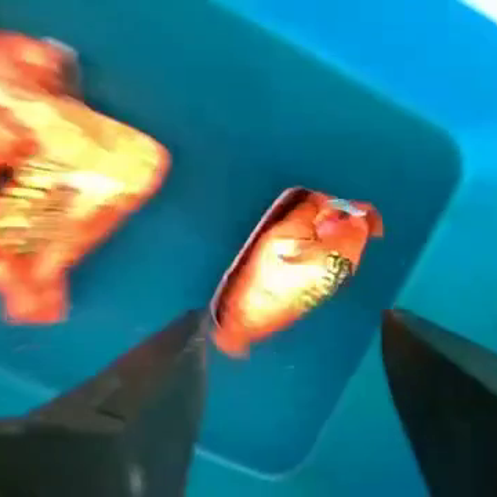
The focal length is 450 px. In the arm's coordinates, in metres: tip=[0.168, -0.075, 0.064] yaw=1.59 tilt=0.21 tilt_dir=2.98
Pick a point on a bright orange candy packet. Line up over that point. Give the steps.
Bright orange candy packet: pixel (297, 261)
Going straight down, the gripper lands at: (283, 278)
Error right in the picture ≈ 0.005 m
Error up in the picture ≈ 0.006 m
Picture right, in the arm's axes = (cos(yaw), sin(yaw)) = (cos(1.59), sin(1.59)) = (-0.019, 1.000)
Picture up, in the arm's axes = (-sin(yaw), cos(yaw)) = (-1.000, -0.019)
Move = error right * picture right + error up * picture up = 0.005 * (-0.019, 1.000) + 0.006 * (-1.000, -0.019) = (-0.006, 0.005) m
New position = tip + move = (0.168, -0.075) + (-0.006, 0.005) = (0.162, -0.070) m
Length of the move = sqrt((-0.006)^2 + 0.005^2) = 0.008 m
Lined up already (within 0.02 m)? 0.008 < 0.02, so yes
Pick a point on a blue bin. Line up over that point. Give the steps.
Blue bin: pixel (377, 101)
Going straight down, the gripper lands at: (283, 278)
Error right in the picture ≈ 0.038 m
Error up in the picture ≈ 0.065 m
Picture right, in the arm's axes = (cos(yaw), sin(yaw)) = (cos(1.59), sin(1.59)) = (-0.019, 1.000)
Picture up, in the arm's axes = (-sin(yaw), cos(yaw)) = (-1.000, -0.019)
Move = error right * picture right + error up * picture up = 0.038 * (-0.019, 1.000) + 0.065 * (-1.000, -0.019) = (-0.066, 0.037) m
New position = tip + move = (0.168, -0.075) + (-0.066, 0.037) = (0.102, -0.038) m
Length of the move = sqrt((-0.066)^2 + 0.037^2) = 0.076 m
Lined up already (within 0.02 m)? 0.076 >= 0.02, so no
